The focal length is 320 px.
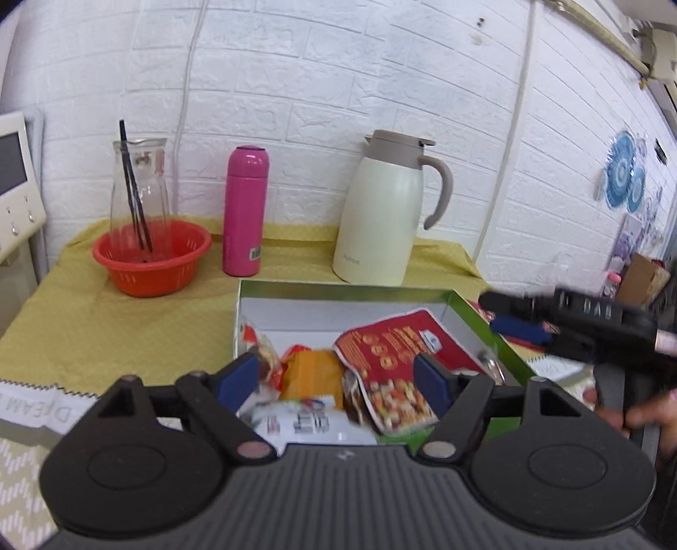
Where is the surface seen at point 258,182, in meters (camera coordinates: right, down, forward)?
(-0.132, -0.144, 0.432)

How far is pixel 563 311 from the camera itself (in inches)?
6.30

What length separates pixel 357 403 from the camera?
0.769 ft

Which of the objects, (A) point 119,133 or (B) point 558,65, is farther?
(B) point 558,65

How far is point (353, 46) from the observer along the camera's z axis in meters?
0.44

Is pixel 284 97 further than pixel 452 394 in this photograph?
Yes

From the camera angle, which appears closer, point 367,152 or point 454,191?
point 367,152

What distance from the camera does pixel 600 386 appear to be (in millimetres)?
164

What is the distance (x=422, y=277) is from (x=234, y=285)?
360mm

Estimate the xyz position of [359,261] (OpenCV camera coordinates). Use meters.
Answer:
(0.017, -0.032, 0.523)

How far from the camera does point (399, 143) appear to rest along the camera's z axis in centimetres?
45.0

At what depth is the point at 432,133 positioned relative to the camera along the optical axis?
1.849 feet

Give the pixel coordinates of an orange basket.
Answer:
(154,267)

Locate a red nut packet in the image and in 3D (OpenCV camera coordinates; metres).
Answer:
(394, 360), at (0.041, 0.070, 0.273)

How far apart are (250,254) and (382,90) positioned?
0.37 meters

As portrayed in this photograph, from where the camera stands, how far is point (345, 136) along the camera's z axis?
20.47 inches

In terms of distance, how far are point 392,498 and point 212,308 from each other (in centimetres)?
39.2

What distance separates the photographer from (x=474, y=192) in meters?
0.66

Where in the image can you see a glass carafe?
(140, 191)

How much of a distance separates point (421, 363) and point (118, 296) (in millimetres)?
413

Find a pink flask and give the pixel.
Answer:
(246, 212)

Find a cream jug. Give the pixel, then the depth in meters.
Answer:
(389, 212), 0.487 meters
